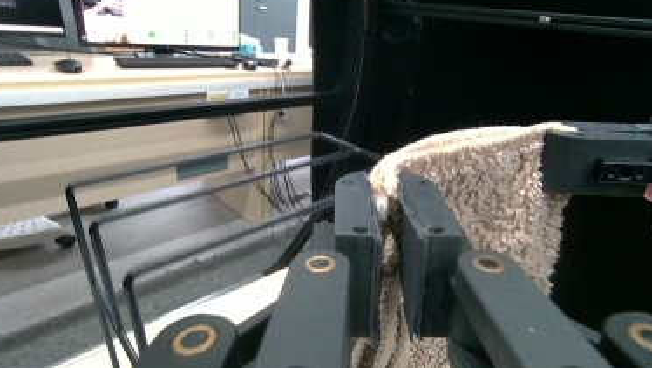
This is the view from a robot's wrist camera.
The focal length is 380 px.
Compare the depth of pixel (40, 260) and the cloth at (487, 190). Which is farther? Pixel (40, 260).
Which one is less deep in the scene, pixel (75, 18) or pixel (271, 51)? Pixel (75, 18).
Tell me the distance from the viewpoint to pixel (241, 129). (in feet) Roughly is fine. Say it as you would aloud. Five feet.
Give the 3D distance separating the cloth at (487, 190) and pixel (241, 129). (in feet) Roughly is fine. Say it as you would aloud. Five feet.
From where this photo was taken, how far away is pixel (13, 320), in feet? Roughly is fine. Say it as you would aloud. Four feet.
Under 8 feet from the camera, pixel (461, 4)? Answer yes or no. Yes.
